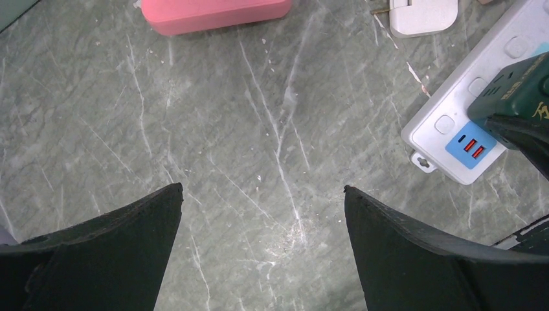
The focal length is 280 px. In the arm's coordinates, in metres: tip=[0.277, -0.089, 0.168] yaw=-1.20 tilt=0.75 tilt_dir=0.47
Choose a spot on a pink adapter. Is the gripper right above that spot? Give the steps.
Pink adapter: at (174, 16)
Where the gripper would land: (281, 152)
Offset right in the image ≈ -0.092 m
Offset up in the image ≈ 0.125 m
Image right, in the arm's axes = (cos(yaw), sin(yaw)) = (cos(-1.20), sin(-1.20)) = (0.362, -0.932)
Image up, in the arm's axes = (-sin(yaw), cos(yaw)) = (0.932, 0.362)
Move = offset right * image right + offset up * image up = -0.092 * (0.362, -0.932) + 0.125 * (0.932, 0.362) = (0.083, 0.131) m
Target = tip + move = (0.277, -0.089) + (0.083, 0.131) = (0.360, 0.042) m
Length of the move = sqrt(0.083^2 + 0.131^2) = 0.155 m
Lined up (within 0.02 m)? 0.155 >= 0.02, so no
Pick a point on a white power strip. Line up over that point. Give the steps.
White power strip: at (515, 40)
Where the gripper would land: (281, 152)
Offset right in the image ≈ 0.202 m
Offset up in the image ≈ 0.106 m
Image right, in the arm's axes = (cos(yaw), sin(yaw)) = (cos(-1.20), sin(-1.20)) = (0.362, -0.932)
Image up, in the arm's axes = (-sin(yaw), cos(yaw)) = (0.932, 0.362)
Move = offset right * image right + offset up * image up = 0.202 * (0.362, -0.932) + 0.106 * (0.932, 0.362) = (0.172, -0.150) m
Target = tip + move = (0.277, -0.089) + (0.172, -0.150) = (0.449, -0.239) m
Length of the move = sqrt(0.172^2 + (-0.150)^2) = 0.228 m
Lined up before moving (within 0.02 m)? 0.228 >= 0.02, so no
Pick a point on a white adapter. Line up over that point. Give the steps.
White adapter: at (420, 17)
Where the gripper would land: (281, 152)
Offset right in the image ≈ 0.127 m
Offset up in the image ≈ 0.131 m
Image right, in the arm's axes = (cos(yaw), sin(yaw)) = (cos(-1.20), sin(-1.20)) = (0.362, -0.932)
Image up, in the arm's axes = (-sin(yaw), cos(yaw)) = (0.932, 0.362)
Move = offset right * image right + offset up * image up = 0.127 * (0.362, -0.932) + 0.131 * (0.932, 0.362) = (0.168, -0.071) m
Target = tip + move = (0.277, -0.089) + (0.168, -0.071) = (0.445, -0.160) m
Length of the move = sqrt(0.168^2 + (-0.071)^2) = 0.182 m
Lined up before moving (within 0.02 m)? 0.182 >= 0.02, so no
